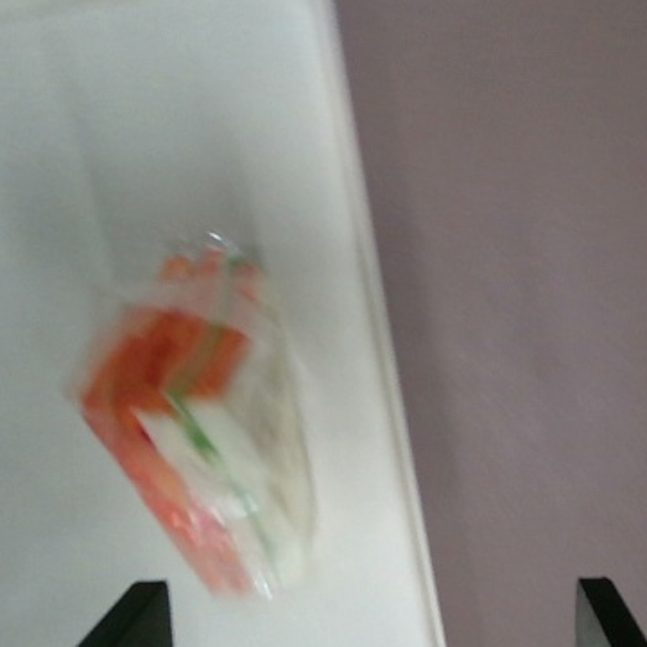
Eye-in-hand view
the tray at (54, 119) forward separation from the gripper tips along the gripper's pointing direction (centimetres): 14.8
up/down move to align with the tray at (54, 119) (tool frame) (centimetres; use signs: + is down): -13.1
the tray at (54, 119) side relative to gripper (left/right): left
